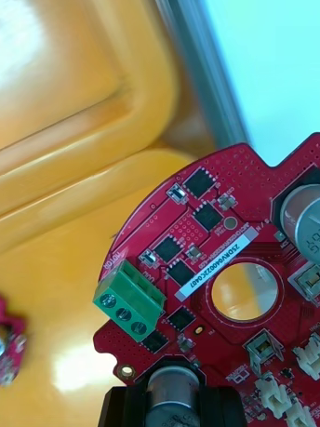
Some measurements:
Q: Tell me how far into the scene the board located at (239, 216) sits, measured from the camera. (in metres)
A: 0.10
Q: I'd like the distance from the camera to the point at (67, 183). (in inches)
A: 6
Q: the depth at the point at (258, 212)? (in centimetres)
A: 10
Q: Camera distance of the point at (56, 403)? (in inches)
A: 11
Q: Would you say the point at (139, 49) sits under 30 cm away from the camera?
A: Yes.
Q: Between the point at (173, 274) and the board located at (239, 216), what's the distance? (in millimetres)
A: 25
